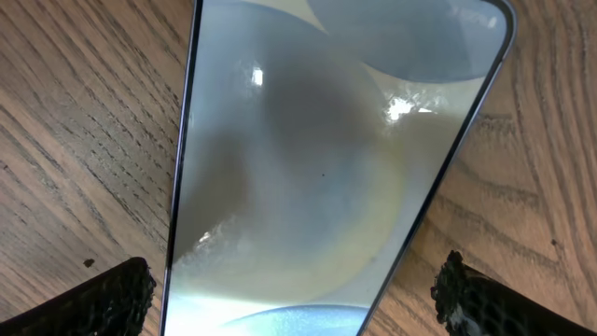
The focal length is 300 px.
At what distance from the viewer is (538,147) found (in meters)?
0.09

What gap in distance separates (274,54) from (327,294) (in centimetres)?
8.1

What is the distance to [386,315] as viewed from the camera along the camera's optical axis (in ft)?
0.40

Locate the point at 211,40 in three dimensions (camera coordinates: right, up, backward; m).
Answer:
(-0.022, 0.031, -0.074)

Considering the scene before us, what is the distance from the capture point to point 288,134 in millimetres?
84

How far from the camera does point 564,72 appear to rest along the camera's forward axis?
0.08 meters

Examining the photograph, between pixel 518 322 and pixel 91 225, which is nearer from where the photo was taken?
pixel 518 322

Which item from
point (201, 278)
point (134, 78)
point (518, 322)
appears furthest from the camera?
point (201, 278)

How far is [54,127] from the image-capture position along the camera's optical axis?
3.58 inches

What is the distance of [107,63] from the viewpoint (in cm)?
8.3

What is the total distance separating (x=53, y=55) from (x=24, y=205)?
55 millimetres

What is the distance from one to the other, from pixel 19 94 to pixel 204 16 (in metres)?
0.06

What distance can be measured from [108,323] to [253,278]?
0.04 meters

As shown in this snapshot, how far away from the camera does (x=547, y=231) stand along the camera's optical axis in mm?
106

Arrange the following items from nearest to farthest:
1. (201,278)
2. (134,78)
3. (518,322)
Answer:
(518,322), (134,78), (201,278)

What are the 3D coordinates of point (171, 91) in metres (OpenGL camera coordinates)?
(-0.037, 0.022, -0.087)

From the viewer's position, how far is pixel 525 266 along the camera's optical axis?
11.3 cm

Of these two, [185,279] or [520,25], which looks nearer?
[520,25]

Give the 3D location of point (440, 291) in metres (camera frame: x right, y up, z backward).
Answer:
(0.047, -0.041, -0.100)

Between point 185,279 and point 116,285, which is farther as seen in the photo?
point 185,279

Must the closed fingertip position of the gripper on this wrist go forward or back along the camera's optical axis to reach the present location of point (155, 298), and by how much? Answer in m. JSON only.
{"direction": "forward", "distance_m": 0.024}

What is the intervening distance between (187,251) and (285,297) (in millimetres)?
38

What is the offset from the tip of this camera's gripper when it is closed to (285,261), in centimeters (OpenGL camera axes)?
(-0.4, 0.3, -0.6)

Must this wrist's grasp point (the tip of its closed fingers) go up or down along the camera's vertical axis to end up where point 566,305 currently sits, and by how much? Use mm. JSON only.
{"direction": "down", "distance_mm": 22}

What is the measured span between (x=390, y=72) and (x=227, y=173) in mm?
53

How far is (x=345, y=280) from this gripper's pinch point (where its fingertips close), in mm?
20

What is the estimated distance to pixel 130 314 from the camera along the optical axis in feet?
0.28
